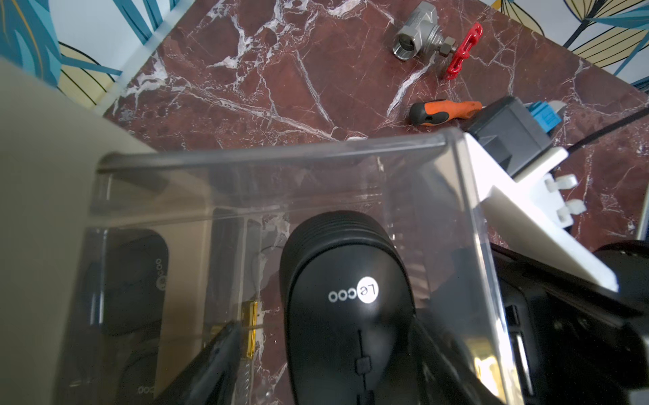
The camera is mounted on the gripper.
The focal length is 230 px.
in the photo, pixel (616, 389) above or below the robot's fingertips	below
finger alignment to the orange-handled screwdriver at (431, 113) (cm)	right 14.1, then up 5.1
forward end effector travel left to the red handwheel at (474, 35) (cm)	27.5
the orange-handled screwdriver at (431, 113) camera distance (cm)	29.7
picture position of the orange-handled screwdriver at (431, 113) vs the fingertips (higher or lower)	higher
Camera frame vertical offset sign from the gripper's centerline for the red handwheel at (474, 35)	up
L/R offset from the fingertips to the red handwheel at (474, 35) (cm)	right 18.7
